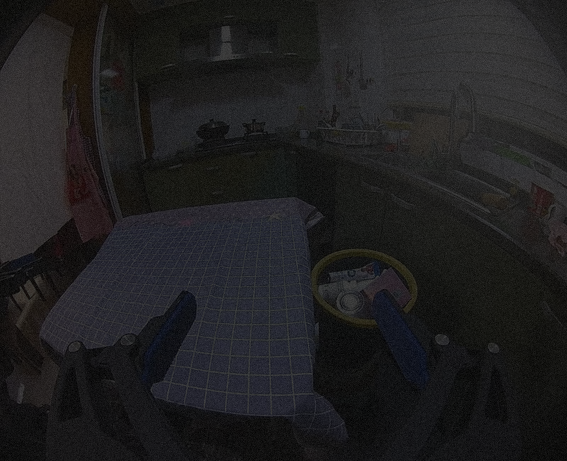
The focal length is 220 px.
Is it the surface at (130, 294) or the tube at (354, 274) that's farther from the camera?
tube at (354, 274)
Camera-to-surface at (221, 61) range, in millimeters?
1392
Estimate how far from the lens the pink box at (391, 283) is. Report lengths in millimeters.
376
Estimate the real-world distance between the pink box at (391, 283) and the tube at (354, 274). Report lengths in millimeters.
104
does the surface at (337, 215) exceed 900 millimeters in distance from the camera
Yes.
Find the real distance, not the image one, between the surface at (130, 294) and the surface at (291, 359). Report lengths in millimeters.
333
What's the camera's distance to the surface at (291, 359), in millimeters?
245
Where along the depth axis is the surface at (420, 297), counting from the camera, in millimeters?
629
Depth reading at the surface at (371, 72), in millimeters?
1206
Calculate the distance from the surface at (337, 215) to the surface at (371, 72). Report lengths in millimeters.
1180
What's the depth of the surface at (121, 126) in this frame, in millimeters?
1157
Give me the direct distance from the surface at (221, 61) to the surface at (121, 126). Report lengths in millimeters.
995
